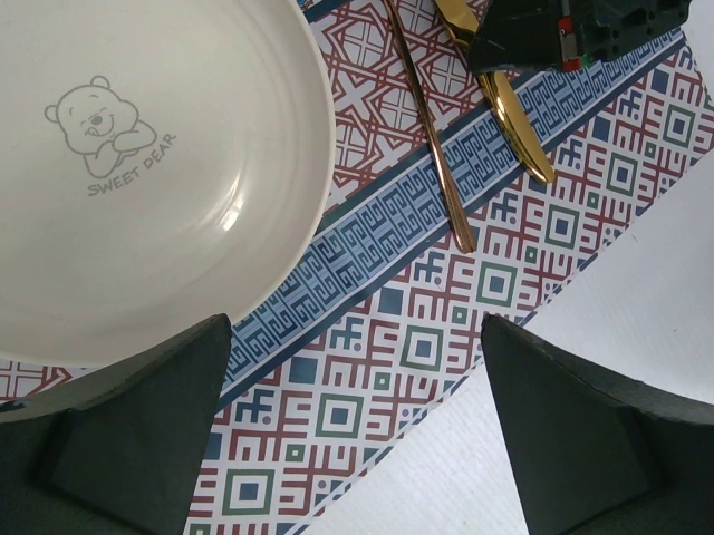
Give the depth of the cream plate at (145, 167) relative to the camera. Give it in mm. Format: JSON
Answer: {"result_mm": 200}
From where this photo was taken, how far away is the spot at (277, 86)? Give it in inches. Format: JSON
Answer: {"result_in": 8.3}
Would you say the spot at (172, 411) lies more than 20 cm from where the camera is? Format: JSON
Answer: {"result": false}
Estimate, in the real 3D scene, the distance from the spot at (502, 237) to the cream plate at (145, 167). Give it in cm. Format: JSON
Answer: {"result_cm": 20.2}
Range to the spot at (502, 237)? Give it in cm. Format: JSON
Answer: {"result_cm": 27.1}
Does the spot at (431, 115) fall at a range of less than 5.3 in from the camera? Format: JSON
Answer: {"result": false}
